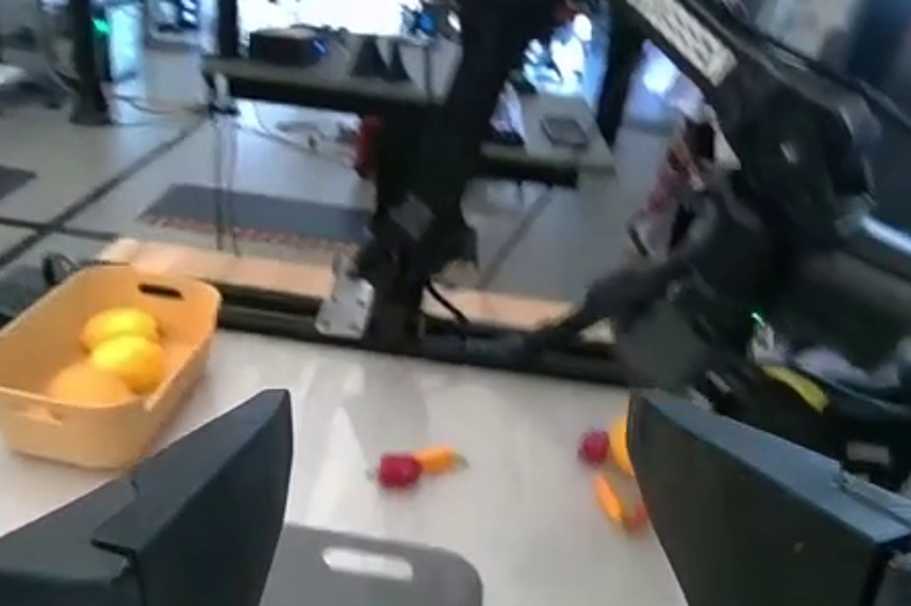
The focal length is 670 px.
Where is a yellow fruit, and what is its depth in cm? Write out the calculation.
Pixel: (117, 322)
Edge pixels: (82, 333), (156, 321)
Apparent span = √((156 − 82)² + (333 − 321)²) = 75 px
Actual span ≈ 7.0 cm
Distance from the camera = focal length × actual span ÷ apparent span = 670 × 7.0 ÷ 75 = 62.5 cm
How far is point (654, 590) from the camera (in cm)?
49.2
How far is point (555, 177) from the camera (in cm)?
130.6
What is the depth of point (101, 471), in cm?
53.5
